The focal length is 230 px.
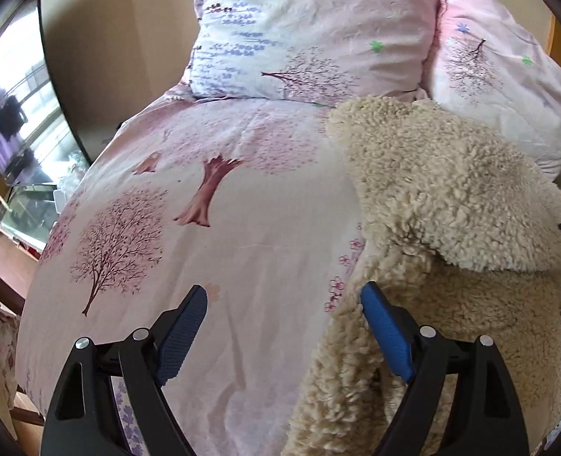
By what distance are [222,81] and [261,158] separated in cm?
18.1

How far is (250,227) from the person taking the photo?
20.1cm

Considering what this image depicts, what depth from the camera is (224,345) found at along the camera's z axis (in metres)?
0.144

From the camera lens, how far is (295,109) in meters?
0.320

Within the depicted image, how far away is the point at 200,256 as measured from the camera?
7.23 inches

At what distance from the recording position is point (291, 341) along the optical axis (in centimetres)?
14.8

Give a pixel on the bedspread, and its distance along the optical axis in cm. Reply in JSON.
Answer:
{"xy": [229, 225], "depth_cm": 20.2}

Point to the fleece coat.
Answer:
[452, 214]

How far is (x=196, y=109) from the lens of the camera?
1.071 ft

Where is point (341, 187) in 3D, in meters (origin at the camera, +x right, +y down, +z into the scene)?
(0.064, -0.042, 0.232)

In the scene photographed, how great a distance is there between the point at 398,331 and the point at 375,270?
0.055 m

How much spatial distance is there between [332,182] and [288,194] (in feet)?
0.165

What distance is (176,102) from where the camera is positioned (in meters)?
0.330

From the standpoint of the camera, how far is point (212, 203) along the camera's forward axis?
21.5 centimetres

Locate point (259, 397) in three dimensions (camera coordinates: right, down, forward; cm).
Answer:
(-1.5, 11.5, 12.4)

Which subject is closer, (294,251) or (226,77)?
(294,251)

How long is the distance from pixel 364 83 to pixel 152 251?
13.59 inches

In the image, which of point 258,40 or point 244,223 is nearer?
point 244,223

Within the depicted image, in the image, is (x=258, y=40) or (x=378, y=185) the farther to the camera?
(x=258, y=40)
